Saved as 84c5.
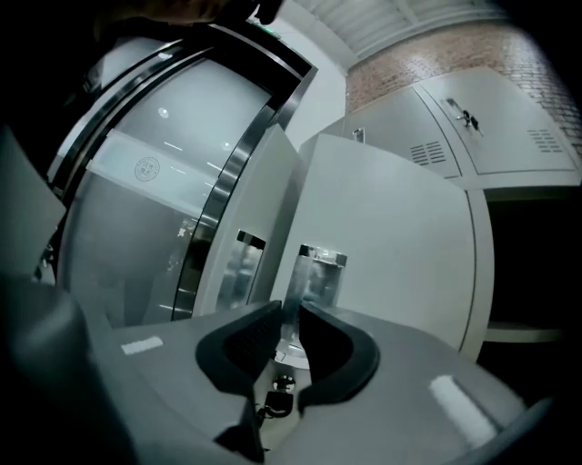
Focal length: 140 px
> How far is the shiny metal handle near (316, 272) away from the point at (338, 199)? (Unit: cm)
I get 7.8 cm.
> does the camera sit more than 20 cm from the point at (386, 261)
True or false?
false
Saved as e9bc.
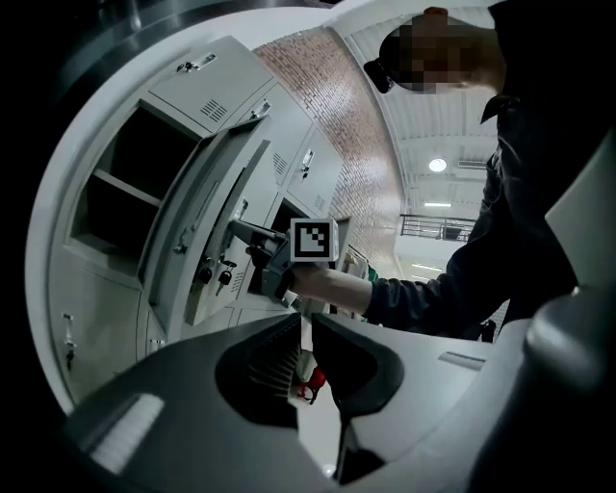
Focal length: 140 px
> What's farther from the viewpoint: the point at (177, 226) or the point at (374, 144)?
Probably the point at (374, 144).
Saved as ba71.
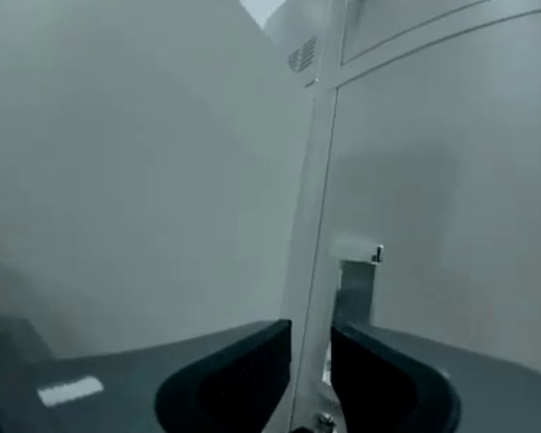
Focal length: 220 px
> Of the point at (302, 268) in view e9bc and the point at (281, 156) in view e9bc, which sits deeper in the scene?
The more distant is the point at (281, 156) in view e9bc.
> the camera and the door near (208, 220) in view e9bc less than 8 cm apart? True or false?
false
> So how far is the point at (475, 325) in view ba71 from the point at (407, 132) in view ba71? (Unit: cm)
Around 12.0 cm.
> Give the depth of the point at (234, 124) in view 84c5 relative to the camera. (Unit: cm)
Its depth is about 71.6 cm.
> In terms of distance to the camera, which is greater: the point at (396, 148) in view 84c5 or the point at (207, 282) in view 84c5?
The point at (396, 148) in view 84c5.
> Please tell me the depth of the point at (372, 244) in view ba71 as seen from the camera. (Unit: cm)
The point at (372, 244) in view ba71 sits about 13.0 cm away.
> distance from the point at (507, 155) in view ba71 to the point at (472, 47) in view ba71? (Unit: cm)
Just about 8.4 cm.
